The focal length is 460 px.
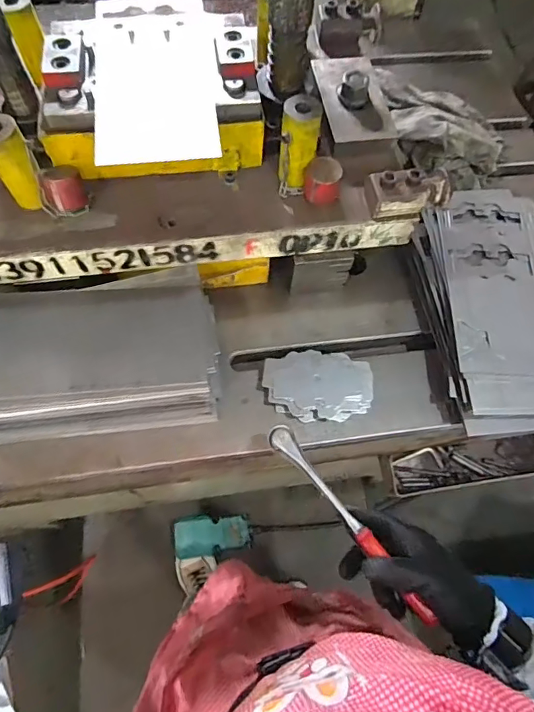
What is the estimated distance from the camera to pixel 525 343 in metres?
0.550

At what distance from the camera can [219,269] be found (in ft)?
1.923

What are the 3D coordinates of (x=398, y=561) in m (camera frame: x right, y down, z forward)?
(0.113, 0.176, 0.405)

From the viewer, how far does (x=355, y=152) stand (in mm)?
550

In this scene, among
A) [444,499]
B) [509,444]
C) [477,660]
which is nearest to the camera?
[477,660]

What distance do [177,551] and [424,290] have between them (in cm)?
94.5

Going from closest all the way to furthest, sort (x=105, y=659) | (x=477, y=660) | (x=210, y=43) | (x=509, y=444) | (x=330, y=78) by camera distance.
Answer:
(x=477, y=660) → (x=210, y=43) → (x=330, y=78) → (x=509, y=444) → (x=105, y=659)

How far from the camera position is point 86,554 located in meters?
1.316

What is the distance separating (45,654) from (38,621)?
86 millimetres

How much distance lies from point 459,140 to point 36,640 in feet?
5.105

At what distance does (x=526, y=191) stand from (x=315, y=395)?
551 millimetres

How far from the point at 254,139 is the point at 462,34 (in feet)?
2.347

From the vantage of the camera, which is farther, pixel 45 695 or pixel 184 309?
pixel 45 695

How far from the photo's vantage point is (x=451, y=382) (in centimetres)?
55.5

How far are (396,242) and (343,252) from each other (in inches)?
2.70

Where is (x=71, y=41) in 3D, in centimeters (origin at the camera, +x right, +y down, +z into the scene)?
(-21.2, -34.0, 48.8)

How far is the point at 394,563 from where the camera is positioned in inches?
15.93

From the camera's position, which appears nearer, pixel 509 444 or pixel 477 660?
pixel 477 660

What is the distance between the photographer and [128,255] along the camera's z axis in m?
0.522

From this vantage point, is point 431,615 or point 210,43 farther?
point 210,43

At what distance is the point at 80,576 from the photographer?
131.5 centimetres

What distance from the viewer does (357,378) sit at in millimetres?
573

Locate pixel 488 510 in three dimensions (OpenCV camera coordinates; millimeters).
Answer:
(760, 529, 1602)
